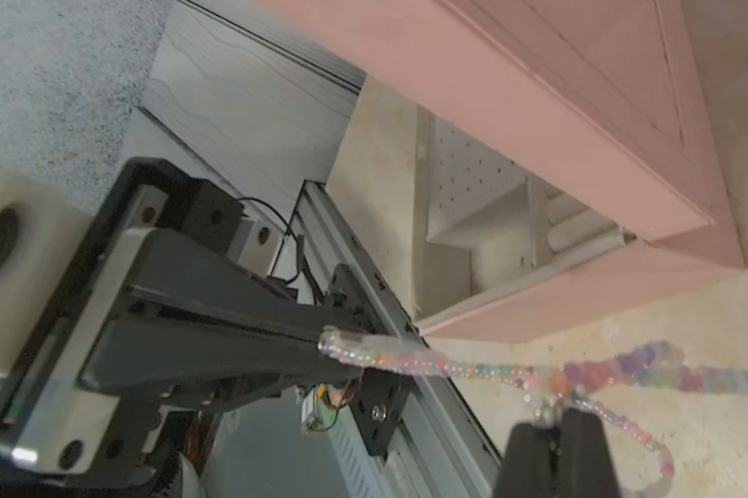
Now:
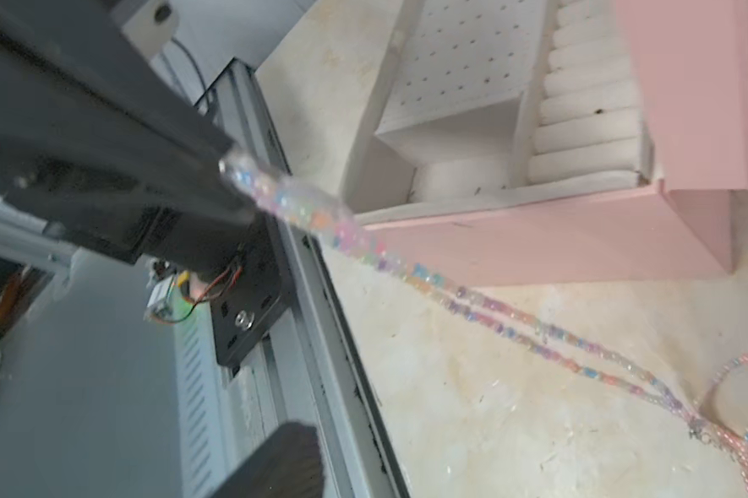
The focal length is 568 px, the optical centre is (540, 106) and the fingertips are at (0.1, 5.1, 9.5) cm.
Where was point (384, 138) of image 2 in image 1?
[435, 241]
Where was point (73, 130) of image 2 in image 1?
[228, 355]
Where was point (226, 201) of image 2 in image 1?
[337, 367]
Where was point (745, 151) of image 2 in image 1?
[689, 206]
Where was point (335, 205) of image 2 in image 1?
[408, 341]
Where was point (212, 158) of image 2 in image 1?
[317, 339]
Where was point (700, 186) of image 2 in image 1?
[670, 234]
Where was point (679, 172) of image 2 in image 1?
[648, 231]
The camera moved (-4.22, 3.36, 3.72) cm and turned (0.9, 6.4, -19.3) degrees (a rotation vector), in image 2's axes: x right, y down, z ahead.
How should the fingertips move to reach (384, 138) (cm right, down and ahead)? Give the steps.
Same point in image 1: (435, 241)
Lens distortion: small, but non-square pixels can throw off triangulation
Depth ≈ 29.9 cm
Right of the camera = (x − centre x) × depth ÷ focal length = (384 − 540) × 29.9 ÷ 568 = -8.2 cm
Down from the camera = (y − centre y) × depth ÷ focal length = (138 − 106) × 29.9 ÷ 568 = 1.7 cm
Offset = (right, down, depth) − fingertips = (-8.2, 1.7, 29.9) − (0.1, 5.1, 9.5) = (-8.3, -3.4, 20.4) cm
Between the fingers? no
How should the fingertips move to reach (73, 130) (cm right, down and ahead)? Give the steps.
Same point in image 1: (228, 355)
Lens distortion: small, but non-square pixels can throw off triangulation
Depth ≈ 13.6 cm
Right of the camera = (x − centre x) × depth ÷ focal length = (73 − 540) × 13.6 ÷ 568 = -11.2 cm
Down from the camera = (y − centre y) × depth ÷ focal length = (130 − 106) × 13.6 ÷ 568 = 0.6 cm
Offset = (right, down, depth) − fingertips = (-11.2, 0.6, 13.6) − (0.1, 5.1, 9.5) = (-11.3, -4.5, 4.1) cm
Between the fingers? no
